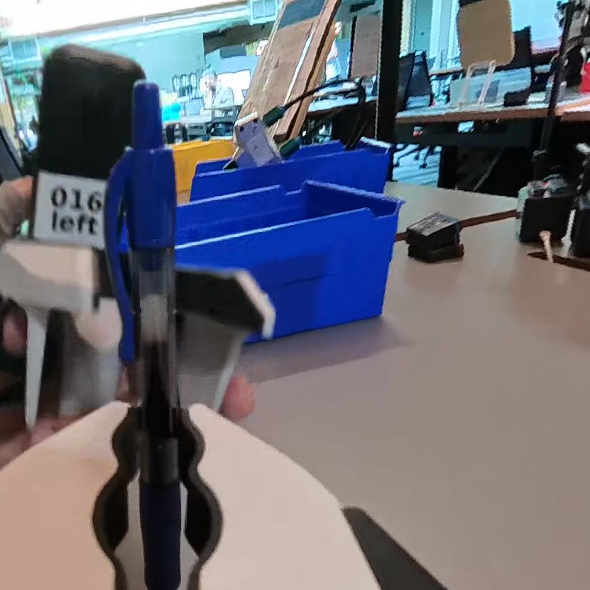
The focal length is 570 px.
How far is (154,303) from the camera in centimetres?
11.9

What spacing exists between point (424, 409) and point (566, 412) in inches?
3.21

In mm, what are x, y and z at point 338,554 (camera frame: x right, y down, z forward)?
(7, 39, 83)

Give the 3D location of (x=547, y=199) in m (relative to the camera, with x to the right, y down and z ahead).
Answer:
(0.266, -0.085, 0.771)

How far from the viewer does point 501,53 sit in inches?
110.62

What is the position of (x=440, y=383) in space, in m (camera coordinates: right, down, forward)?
(0.101, 0.071, 0.450)

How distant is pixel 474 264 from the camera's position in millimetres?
733

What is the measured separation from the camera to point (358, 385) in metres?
0.453

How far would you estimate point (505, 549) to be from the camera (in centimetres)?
27.8

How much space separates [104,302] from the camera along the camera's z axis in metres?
0.228

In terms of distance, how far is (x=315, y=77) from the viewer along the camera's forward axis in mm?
1251

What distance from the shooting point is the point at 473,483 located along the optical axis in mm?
328

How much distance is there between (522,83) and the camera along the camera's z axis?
325.8cm
